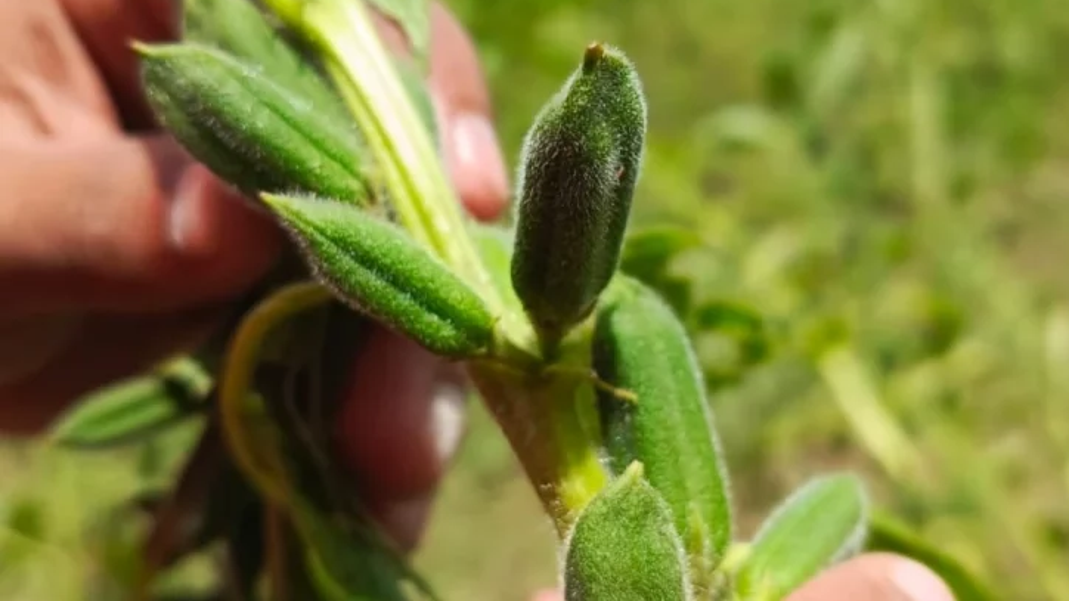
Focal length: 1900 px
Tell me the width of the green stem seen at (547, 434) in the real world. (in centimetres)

0.8 cm

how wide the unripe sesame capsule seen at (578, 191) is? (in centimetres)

0.9 cm

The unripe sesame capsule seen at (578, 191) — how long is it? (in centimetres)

2.4 cm

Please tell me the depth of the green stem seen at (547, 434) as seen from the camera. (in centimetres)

16.3 cm

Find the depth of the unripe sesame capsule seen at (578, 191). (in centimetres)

15.2 cm

